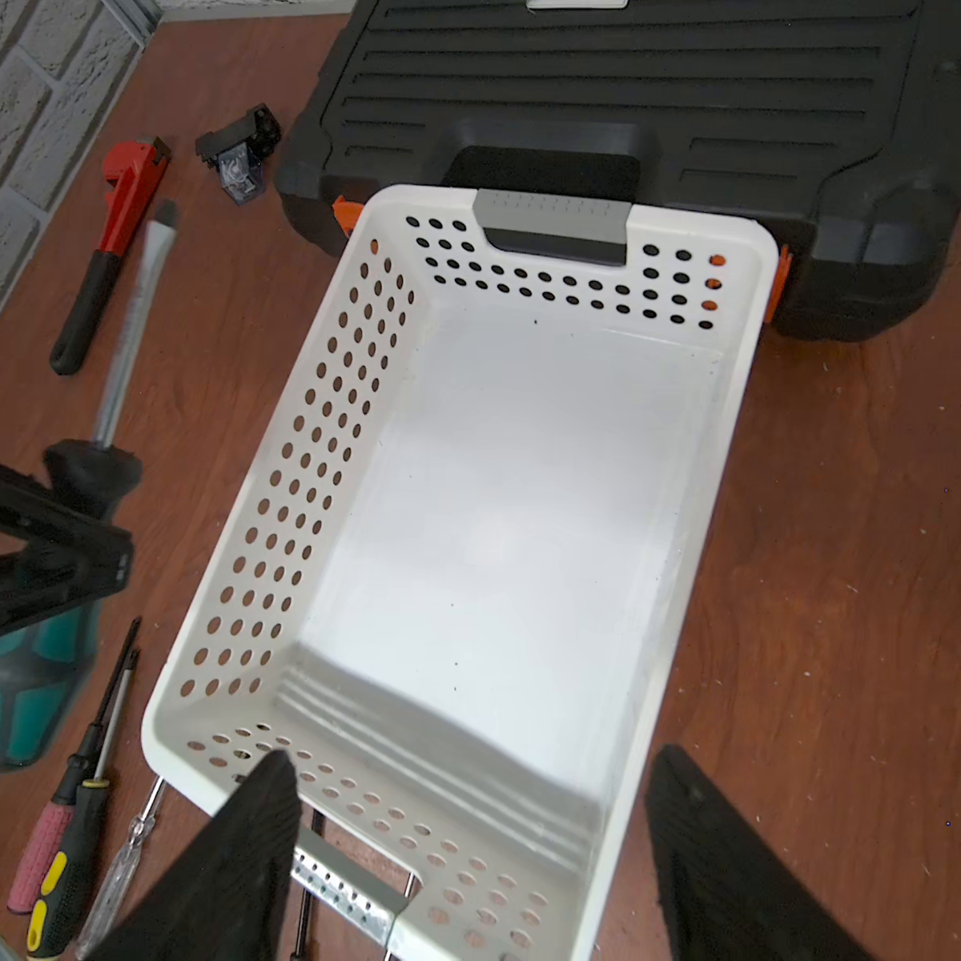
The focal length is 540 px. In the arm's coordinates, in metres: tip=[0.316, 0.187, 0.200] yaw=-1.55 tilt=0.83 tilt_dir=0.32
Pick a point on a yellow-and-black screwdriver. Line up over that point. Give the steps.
Yellow-and-black screwdriver: at (62, 906)
Where the gripper would land: (589, 699)
Offset right in the image ≈ -0.302 m
Offset up in the image ≈ -0.107 m
Image right, in the arm's axes = (cos(yaw), sin(yaw)) = (cos(-1.55), sin(-1.55)) = (0.021, -1.000)
Image up, in the arm's axes = (-sin(yaw), cos(yaw)) = (1.000, 0.021)
Move = offset right · image right + offset up · image up = -0.302 · (0.021, -1.000) + (-0.107) · (1.000, 0.021) = (-0.113, 0.300) m
New position = tip + move = (0.316, 0.187) + (-0.113, 0.300) = (0.203, 0.487) m
Distance to move = √((-0.113)² + 0.300²) = 0.321 m
Lined up already (within 0.02 m)? 0.321 ≥ 0.02, so no
